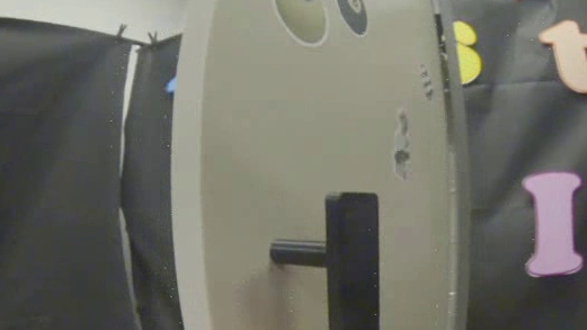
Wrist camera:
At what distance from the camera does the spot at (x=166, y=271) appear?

0.889 meters

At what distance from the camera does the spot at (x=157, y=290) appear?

0.894 meters

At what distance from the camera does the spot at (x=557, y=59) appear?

0.671 meters

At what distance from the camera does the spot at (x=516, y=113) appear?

0.704 meters

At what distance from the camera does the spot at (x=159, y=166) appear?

0.948 meters

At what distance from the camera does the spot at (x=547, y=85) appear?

0.677 meters

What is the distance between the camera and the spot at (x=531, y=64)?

0.700 meters

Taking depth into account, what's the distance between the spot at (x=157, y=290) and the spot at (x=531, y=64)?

1.167 meters

